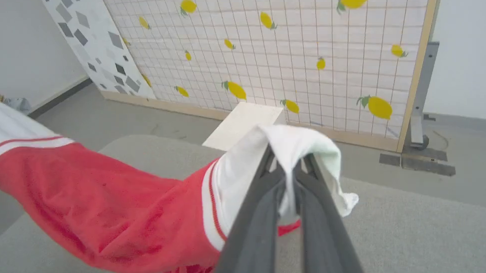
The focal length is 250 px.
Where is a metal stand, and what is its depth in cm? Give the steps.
Pixel: (418, 140)
Endpoints: (417, 148), (428, 42)
Size in pixels = √((428 − 417)² + (148 − 42)²) = 107 px
Physical size ≈ 37.0 cm
Distance from the camera = focal length × physical size ÷ size in pixels = 250 × 37.0 ÷ 107 = 86.4 cm
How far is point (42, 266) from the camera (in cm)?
39.9
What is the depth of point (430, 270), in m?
0.324
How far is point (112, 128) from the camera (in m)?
1.399
